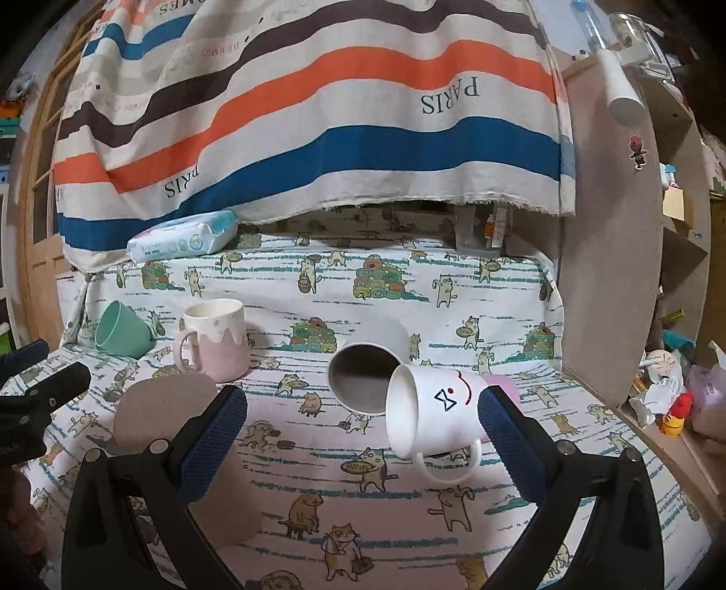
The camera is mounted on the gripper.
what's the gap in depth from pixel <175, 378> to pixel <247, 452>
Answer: About 0.068m
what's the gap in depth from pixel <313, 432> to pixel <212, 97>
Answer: About 0.125m
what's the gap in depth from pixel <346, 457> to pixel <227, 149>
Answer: About 0.171m
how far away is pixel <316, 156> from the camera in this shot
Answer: About 0.351m
